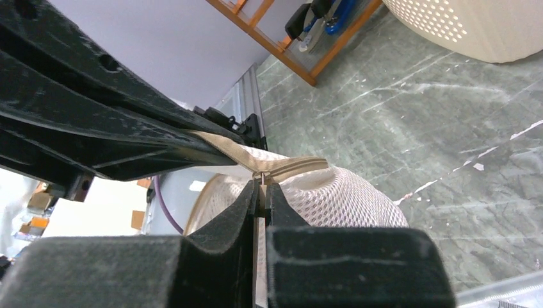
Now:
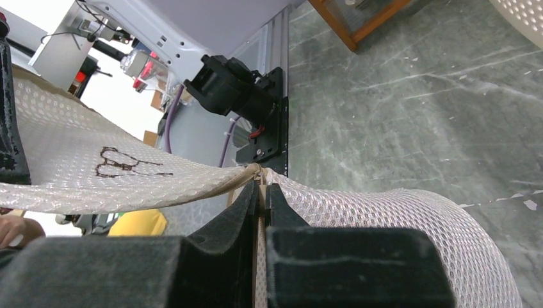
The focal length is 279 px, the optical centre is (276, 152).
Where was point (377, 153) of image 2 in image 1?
[350, 161]
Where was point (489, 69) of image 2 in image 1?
[420, 74]
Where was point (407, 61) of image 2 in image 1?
[358, 83]
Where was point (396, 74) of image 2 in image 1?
[352, 95]
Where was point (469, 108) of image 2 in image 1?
[413, 106]
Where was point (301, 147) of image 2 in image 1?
hidden
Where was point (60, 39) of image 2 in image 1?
hidden
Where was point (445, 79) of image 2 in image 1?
[390, 89]
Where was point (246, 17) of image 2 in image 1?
[218, 79]
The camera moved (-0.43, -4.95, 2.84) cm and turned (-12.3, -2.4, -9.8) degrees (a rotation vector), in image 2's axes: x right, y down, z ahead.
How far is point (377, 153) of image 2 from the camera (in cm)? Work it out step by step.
In image 1: (350, 161)
Lens distortion: small
Corrected for the turn = (350, 161) rotated by (12.3, 2.4, 9.8) degrees = (366, 114)
Shift in y = 114 - 153 = -39 px
Pixels from centre = 114 - 152 = -38 px
Depth = (focal length · move down - pixels from centre · move ahead) / shift = (279 · (-4.95) - (-38) · 2.84) / (-39) = (-1381.05 - (-107.92)) / (-39) = -1273.13 / (-39) = 32.6 cm
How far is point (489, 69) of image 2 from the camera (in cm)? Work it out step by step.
In image 1: (420, 74)
Lens distortion: small
Corrected for the turn = (420, 74) rotated by (12.3, 2.4, 9.8) degrees = (465, 32)
Shift in y = 32 - 69 = -37 px
Pixels from centre = 32 - 152 = -120 px
Depth = (focal length · move down - pixels from centre · move ahead) / shift = (279 · (-4.95) - (-120) · 2.84) / (-37) = (-1381.05 - (-340.8)) / (-37) = -1040.25 / (-37) = 28.1 cm
